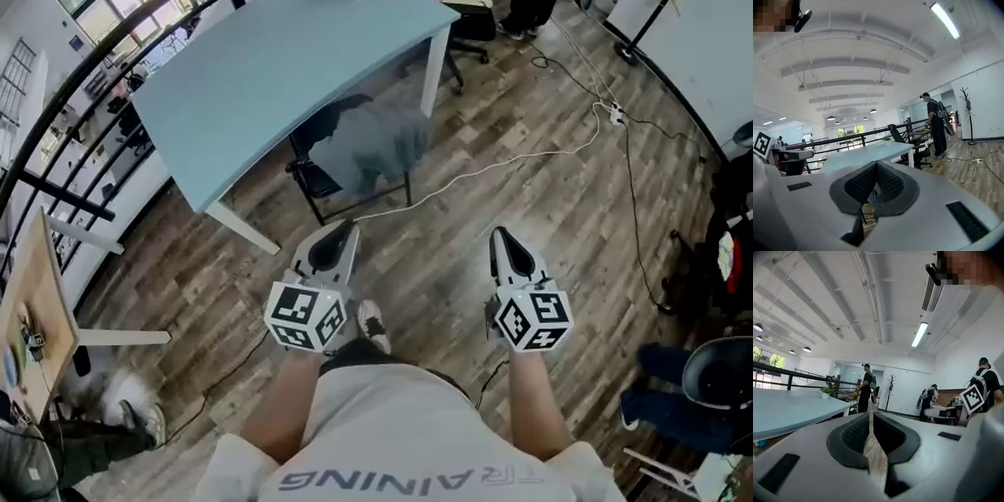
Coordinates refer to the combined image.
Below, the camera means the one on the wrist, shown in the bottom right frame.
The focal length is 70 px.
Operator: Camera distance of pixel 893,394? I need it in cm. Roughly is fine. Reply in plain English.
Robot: The distance between the lens and pixel 893,394 is 344cm.
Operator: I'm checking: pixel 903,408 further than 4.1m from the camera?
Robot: no
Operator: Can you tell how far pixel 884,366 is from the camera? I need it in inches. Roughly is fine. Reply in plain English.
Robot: The camera is separated from pixel 884,366 by 149in.
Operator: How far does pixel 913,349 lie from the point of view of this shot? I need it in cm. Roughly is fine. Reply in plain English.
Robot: From the viewpoint of this photo, pixel 913,349 is 369cm away.
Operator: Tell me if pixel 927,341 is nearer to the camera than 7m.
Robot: yes
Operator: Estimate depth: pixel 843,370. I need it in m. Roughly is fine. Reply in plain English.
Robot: The distance between the lens and pixel 843,370 is 5.72m.
